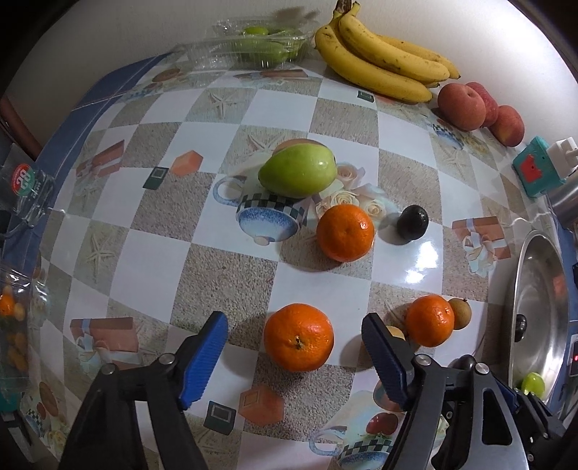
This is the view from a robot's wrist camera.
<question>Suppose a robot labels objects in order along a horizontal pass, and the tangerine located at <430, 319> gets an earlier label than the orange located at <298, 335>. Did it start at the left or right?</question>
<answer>Right.</answer>
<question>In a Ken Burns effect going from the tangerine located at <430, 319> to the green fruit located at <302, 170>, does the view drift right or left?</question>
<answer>Left.</answer>
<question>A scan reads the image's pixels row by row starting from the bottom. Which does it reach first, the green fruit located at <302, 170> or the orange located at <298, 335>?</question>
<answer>The orange.</answer>
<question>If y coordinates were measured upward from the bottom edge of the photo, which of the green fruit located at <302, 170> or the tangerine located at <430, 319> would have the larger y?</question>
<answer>The green fruit.</answer>
